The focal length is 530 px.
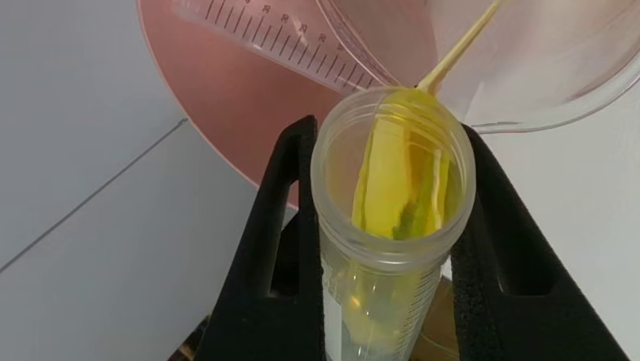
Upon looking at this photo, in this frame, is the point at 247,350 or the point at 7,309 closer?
the point at 247,350

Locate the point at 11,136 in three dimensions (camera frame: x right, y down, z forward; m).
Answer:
(-0.178, -0.025, 0.306)

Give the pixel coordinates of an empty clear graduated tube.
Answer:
(276, 34)

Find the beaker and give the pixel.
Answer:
[634,50]

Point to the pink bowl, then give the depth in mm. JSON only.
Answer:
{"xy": [210, 82], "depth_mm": 288}

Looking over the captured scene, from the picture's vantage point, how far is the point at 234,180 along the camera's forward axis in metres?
0.605

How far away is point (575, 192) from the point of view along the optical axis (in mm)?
263

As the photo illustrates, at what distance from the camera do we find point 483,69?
251mm

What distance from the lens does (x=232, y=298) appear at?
0.264 ft

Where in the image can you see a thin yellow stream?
(496, 8)

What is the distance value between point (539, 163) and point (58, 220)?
0.324 metres

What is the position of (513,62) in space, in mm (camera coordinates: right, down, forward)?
(89, -54, 237)

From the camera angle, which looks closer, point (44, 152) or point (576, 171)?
point (576, 171)

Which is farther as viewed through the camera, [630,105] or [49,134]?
[49,134]

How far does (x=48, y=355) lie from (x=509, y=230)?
0.494m

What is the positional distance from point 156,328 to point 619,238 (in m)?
0.547

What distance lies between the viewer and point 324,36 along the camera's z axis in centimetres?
23.7

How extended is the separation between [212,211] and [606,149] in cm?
45.1

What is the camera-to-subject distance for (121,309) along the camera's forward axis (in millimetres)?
546

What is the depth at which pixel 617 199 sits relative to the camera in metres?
0.250

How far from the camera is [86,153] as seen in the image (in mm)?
369
